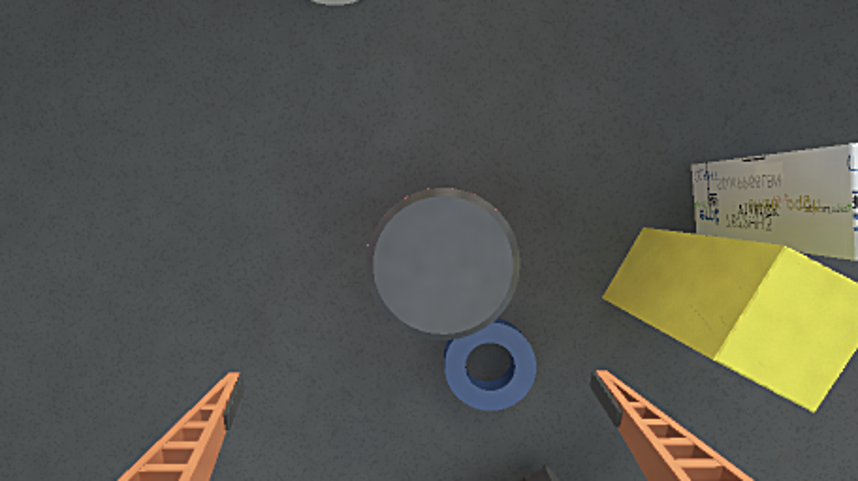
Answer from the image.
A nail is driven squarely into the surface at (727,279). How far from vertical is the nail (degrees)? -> Around 90°
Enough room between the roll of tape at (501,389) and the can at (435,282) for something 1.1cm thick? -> Yes
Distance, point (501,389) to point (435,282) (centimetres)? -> Around 13.1cm
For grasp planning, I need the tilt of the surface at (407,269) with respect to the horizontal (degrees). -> Around 0°
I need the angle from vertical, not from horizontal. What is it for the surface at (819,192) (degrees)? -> Around 0°
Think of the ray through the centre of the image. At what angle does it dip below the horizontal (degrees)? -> Around 86°
